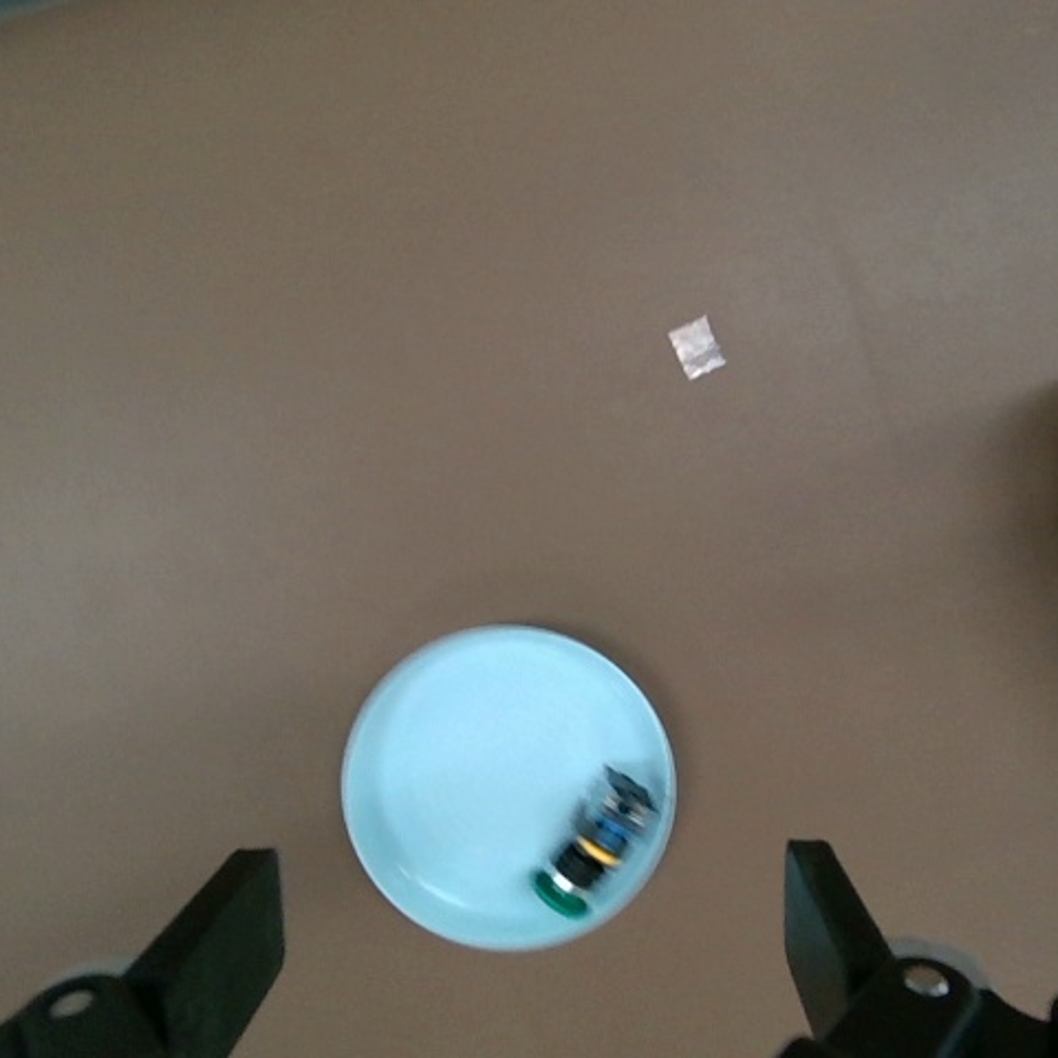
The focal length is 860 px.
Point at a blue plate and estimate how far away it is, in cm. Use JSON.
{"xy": [481, 743], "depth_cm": 49.1}
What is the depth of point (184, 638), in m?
0.481
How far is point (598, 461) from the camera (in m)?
0.485
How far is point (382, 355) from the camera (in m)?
0.474
